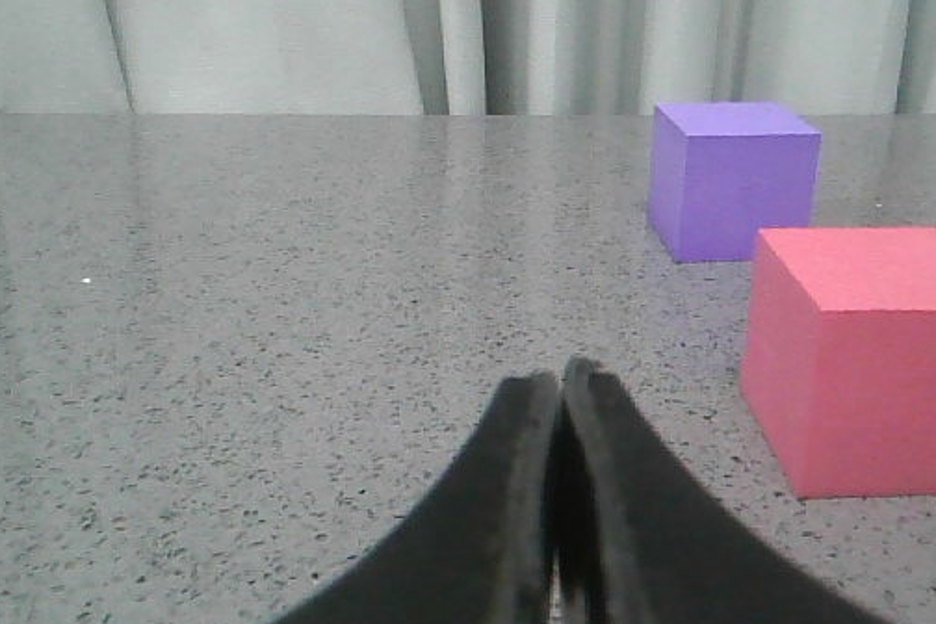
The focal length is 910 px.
Question: To make the purple cube near x=734, y=166 as far from the camera as the pink-red cube near x=892, y=342, which way would the purple cube near x=734, y=166 need to move, toward the camera or away from the camera?
Answer: toward the camera

Question: If this picture were rotated 90 degrees counterclockwise, which of the pink-red cube near x=892, y=342 or the purple cube near x=734, y=166 would be further left?
Answer: the purple cube

Question: In a horizontally mirrored copy of this shot, the purple cube near x=734, y=166 sits on which side of the pink-red cube near x=892, y=342, right or left?
Answer: right

Question: If the pink-red cube near x=892, y=342 tows the purple cube near x=734, y=166 behind it, which way is the pair heading in the image, right or left?
Answer: right

